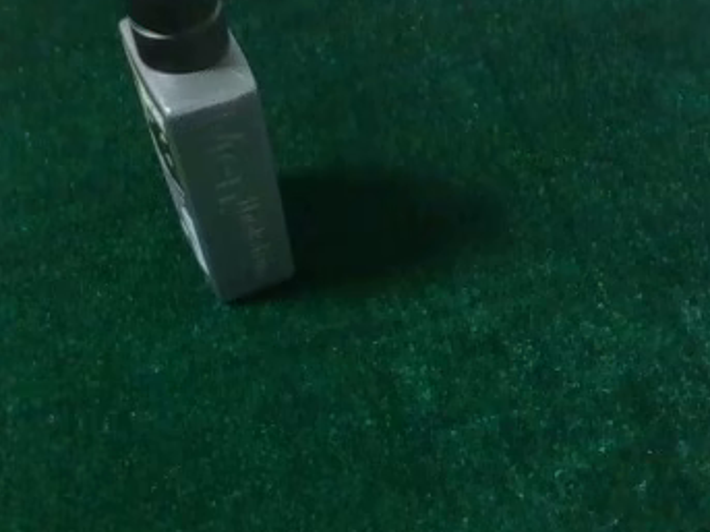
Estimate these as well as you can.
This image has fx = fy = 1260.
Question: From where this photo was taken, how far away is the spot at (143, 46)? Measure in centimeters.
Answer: About 40.8 cm from the camera.

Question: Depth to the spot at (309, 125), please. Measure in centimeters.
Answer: The camera is 54.3 cm from the spot at (309, 125).

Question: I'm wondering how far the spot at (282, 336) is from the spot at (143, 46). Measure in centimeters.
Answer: I'd say 11.9 cm.

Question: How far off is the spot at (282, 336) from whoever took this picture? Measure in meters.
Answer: The spot at (282, 336) sits about 0.465 m away.

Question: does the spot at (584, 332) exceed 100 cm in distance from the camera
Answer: no

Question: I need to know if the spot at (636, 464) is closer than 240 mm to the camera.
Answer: no

